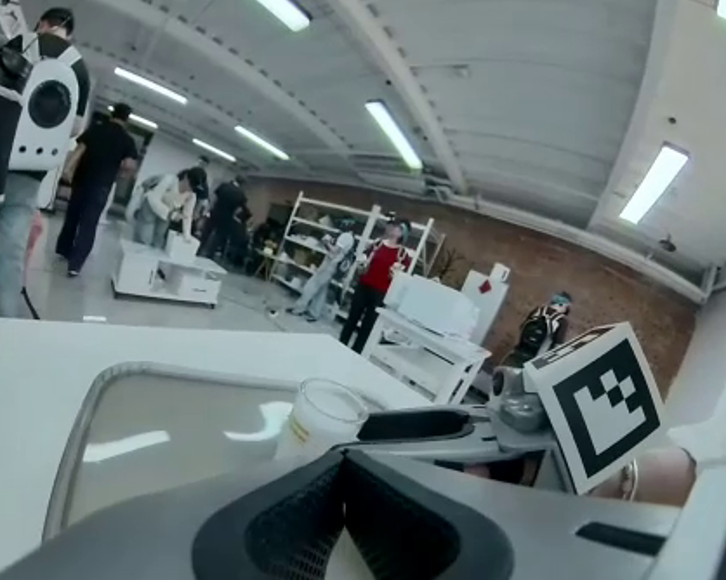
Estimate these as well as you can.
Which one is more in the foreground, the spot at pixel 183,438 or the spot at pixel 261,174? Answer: The spot at pixel 183,438
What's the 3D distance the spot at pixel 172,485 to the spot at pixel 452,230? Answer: 4.42 m
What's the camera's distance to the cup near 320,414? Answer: 0.17 m
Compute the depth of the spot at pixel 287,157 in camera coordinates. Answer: 4.97 m
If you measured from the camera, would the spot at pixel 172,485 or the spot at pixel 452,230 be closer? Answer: The spot at pixel 172,485
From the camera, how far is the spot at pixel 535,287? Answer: 3.37 m
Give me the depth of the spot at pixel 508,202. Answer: 3.85 m
